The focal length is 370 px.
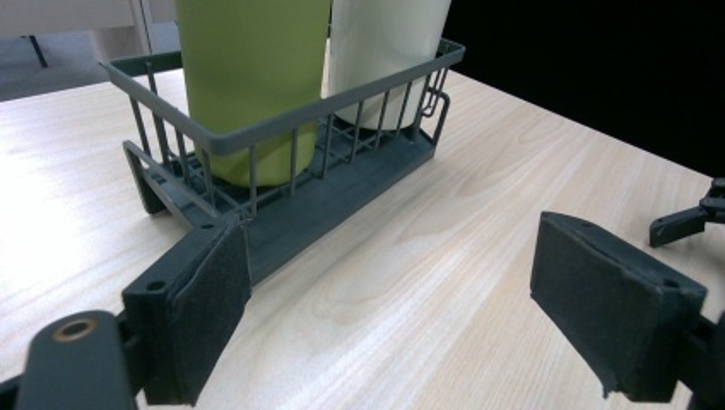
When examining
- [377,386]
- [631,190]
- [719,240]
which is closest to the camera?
[377,386]

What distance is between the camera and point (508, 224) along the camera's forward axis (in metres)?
0.300

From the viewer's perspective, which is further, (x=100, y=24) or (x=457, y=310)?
(x=100, y=24)

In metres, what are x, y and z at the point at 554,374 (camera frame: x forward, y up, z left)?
(0.205, -0.095, -0.107)

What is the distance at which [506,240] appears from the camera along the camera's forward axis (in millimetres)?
285

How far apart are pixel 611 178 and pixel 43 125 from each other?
1.741 ft

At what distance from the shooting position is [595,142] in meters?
0.446

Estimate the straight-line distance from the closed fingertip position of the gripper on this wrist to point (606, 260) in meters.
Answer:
0.057

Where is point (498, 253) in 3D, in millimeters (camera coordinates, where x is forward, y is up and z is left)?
(271, -35, -99)

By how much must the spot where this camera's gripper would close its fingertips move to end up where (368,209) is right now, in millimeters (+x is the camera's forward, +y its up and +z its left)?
(173, 4, 5)

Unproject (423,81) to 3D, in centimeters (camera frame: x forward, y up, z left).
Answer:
(28.3, 9.5, -4.6)

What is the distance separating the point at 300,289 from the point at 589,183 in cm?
31.0

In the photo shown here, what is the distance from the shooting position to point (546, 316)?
0.234m

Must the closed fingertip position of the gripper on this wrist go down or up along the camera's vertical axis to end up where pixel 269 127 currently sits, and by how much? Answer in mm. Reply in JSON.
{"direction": "up", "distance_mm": 42}

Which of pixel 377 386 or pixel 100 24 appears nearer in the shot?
pixel 377 386

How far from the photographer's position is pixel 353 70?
256 mm

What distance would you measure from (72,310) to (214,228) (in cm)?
16.5

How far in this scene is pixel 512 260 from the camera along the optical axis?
26.9 cm

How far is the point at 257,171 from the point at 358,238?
0.093 m

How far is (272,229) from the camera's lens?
0.230m

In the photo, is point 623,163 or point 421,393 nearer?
point 421,393

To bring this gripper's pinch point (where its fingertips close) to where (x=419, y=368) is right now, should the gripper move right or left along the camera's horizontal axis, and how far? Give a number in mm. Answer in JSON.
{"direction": "right", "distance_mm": 21}

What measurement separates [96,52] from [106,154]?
6.679 ft

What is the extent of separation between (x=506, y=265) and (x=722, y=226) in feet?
0.812

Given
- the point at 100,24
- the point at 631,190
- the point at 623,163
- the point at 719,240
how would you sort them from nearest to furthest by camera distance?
1. the point at 719,240
2. the point at 631,190
3. the point at 623,163
4. the point at 100,24

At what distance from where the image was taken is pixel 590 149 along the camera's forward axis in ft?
1.409

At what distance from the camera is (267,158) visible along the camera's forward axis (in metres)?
0.193
